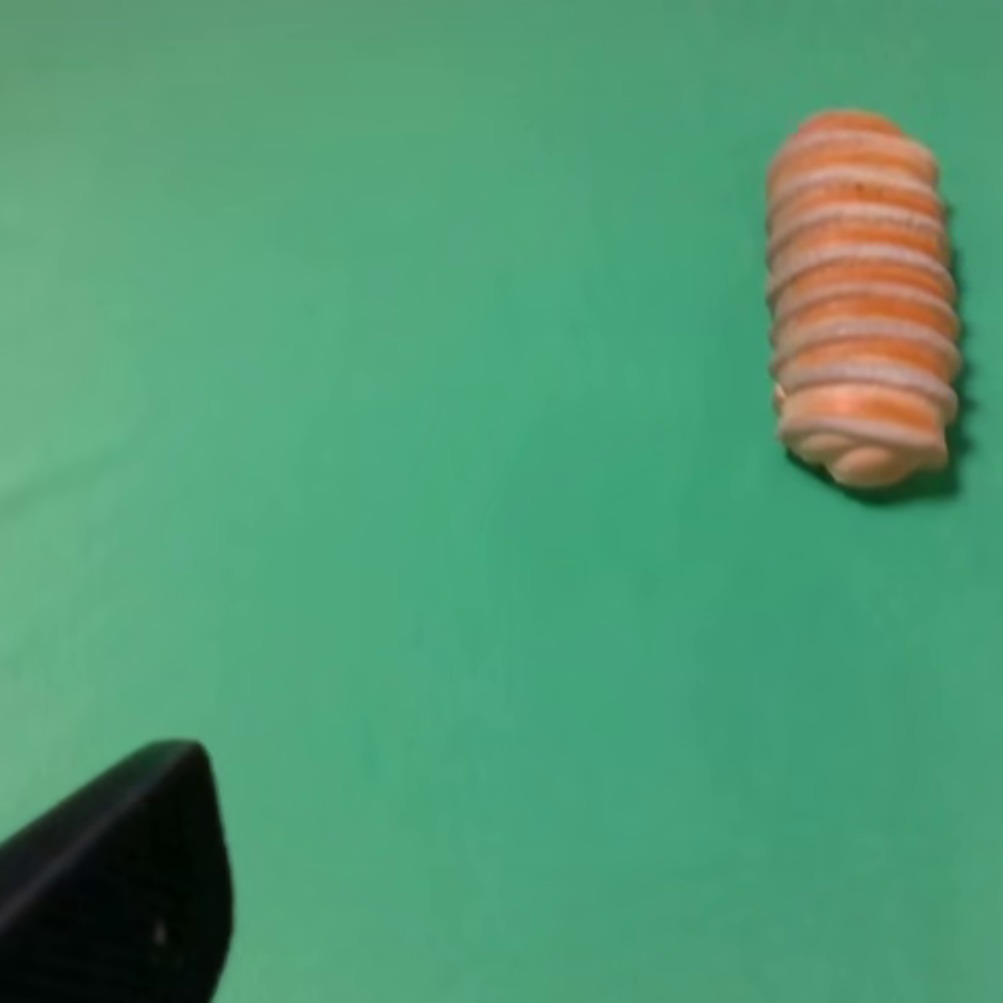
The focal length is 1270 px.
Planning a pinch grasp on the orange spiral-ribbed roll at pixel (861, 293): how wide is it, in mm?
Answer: To fit around the orange spiral-ribbed roll at pixel (861, 293), the fingers should spread 62 mm.
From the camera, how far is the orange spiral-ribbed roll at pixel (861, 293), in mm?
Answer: Seen from the camera, the orange spiral-ribbed roll at pixel (861, 293) lies at a depth of 418 mm.
